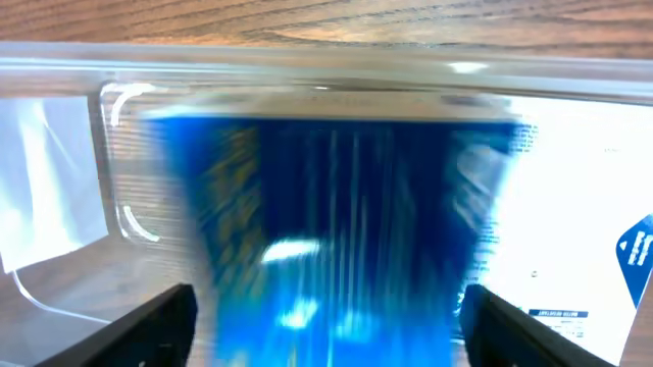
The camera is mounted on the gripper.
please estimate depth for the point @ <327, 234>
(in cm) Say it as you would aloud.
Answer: Twenty centimetres.
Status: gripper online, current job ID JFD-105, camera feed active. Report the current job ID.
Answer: The job ID is JFD-105.
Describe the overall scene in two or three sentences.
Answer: A shiny, blurry blue object with a pale top edge fills the middle of the view, with two dark gripper fingers near the bottom. Behind it is a clear plastic container, with a white printed item bearing blue patches on the right. A brown wood-grain surface shows along the top.
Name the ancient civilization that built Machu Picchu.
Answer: Machu Picchu was built by the Inca.
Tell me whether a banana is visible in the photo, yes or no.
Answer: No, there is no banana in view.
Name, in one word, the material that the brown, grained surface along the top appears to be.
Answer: Wood
